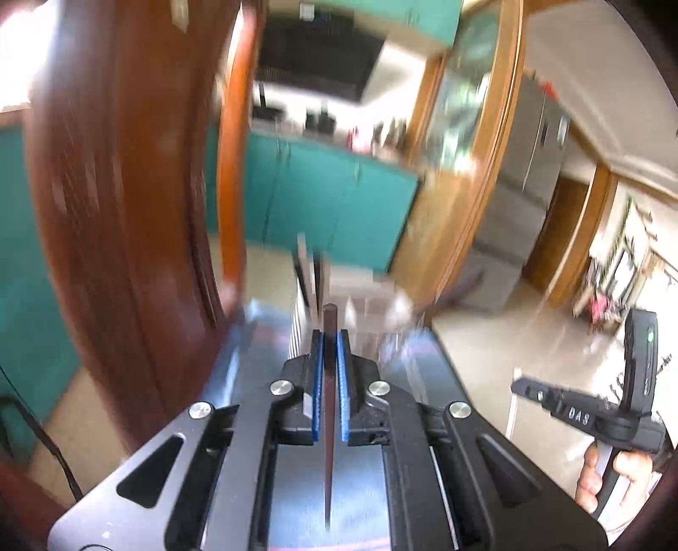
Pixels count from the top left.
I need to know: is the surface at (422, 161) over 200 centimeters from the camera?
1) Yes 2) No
2
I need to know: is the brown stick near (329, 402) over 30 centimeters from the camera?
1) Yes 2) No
2
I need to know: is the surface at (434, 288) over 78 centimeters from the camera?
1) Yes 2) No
1
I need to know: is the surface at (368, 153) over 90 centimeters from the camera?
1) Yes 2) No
1
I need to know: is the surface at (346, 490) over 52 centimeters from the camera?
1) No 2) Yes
1
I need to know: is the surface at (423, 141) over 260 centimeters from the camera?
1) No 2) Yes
1
